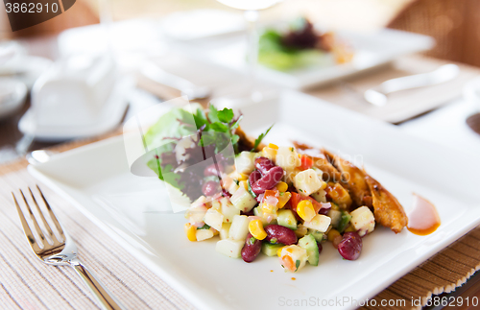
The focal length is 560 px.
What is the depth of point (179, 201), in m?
0.37
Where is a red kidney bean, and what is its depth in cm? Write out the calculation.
Location: (279, 234)
Edges: (265, 230), (296, 239)
Size in pixels = √((296 - 265)² + (239 - 230)²) = 32 px
True size ≈ 1.9 cm
Distance = focal length × true size / size in pixels = 560 × 1.9 / 32 = 33.2 cm
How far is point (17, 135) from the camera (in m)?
0.48
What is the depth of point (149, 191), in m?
0.38
